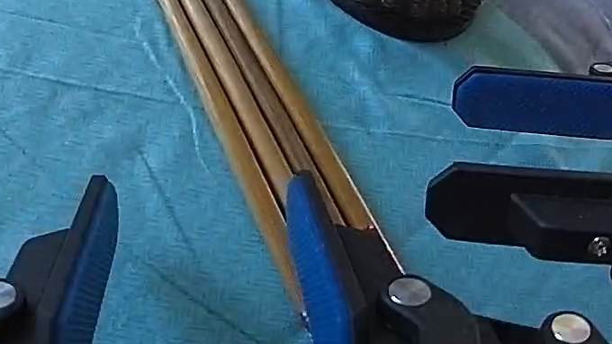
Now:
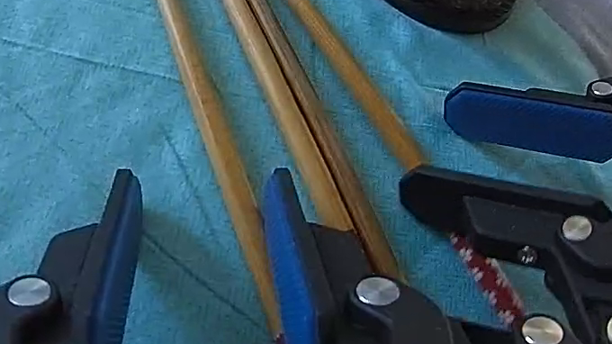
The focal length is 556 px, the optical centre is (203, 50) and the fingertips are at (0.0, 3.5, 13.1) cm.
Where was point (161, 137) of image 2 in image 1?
[133, 151]
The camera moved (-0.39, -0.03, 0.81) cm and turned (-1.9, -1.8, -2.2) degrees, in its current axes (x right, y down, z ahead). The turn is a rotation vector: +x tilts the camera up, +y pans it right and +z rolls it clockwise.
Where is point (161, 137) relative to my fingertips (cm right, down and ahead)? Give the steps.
Same point in image 1: (133, 151)
Lens distortion: small
With the camera's turn undone = (133, 151) rotated by (1.9, 1.8, 2.2) degrees = (148, 129)
Disparity in x = 148 - 161 = -13 px
Pixels from centre = 148 - 203 = -55 px
Depth = (focal length × move right - pixels from centre × move ahead) / disparity = (556 × (-0.39) - (-55) × 0.81) / (-13) = (-216.84 - (-44.55)) / (-13) = -172.29 / (-13) = 13.3 cm
Right of the camera = (x - centre x) × depth / focal length = (161 - 203) × 13.3 / 556 = -1.0 cm
Down from the camera = (y - centre y) × depth / focal length = (137 - 50) × 13.3 / 556 = 2.1 cm
From the fingertips = (right, down, depth) - fingertips = (-1.0, 2.1, 13.3) - (0.0, 3.5, 13.1) = (-1.0, -1.4, 0.2) cm
Between the fingers? maybe
